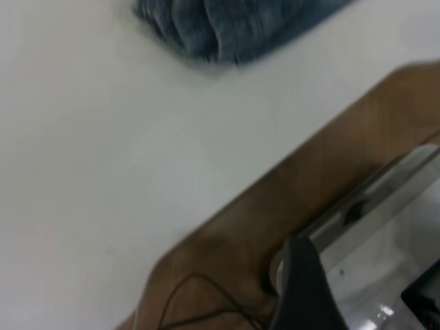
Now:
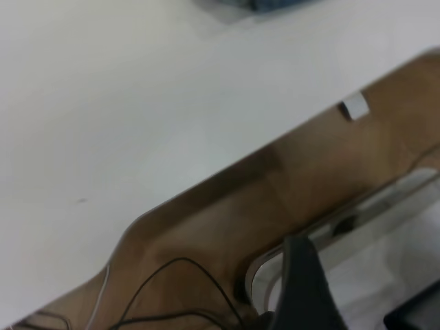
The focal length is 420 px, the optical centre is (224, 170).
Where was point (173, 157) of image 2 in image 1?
[178, 207]
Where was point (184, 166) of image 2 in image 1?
[189, 213]
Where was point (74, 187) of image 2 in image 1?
[95, 249]
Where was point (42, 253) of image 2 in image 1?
[77, 312]
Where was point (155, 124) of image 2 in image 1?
[157, 180]
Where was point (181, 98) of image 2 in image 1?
[177, 152]
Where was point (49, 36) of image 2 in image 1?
[51, 114]
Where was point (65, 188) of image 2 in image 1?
[88, 251]
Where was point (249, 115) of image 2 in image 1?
[240, 158]
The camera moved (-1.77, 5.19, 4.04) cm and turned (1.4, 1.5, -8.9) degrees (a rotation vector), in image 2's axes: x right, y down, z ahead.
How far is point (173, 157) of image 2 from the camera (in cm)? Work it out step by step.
In image 1: (178, 207)
Lens distortion: small
With the camera's turn undone = (178, 207) rotated by (-1.4, -1.5, 8.9) degrees = (161, 209)
Disparity in y = 209 - 157 = 52 px
Pixels from centre = 209 - 170 = 39 px
Depth = (focal length * move down - pixels from centre * move ahead) / disparity = (420 * 5.19 - 39 * 4.04) / 52 = (2179.8 - 157.56) / 52 = 2022.24 / 52 = 38.9 cm
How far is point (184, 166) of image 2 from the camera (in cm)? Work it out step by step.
In image 1: (189, 213)
Lens distortion: small
With the camera's turn undone = (189, 213) rotated by (-1.4, -1.5, 8.9) degrees = (171, 217)
Disparity in y = 217 - 166 = 51 px
Pixels from centre = 217 - 170 = 47 px
Depth = (focal length * move down - pixels from centre * move ahead) / disparity = (420 * 5.19 - 47 * 4.04) / 51 = (2179.8 - 189.88) / 51 = 1989.92 / 51 = 39.0 cm
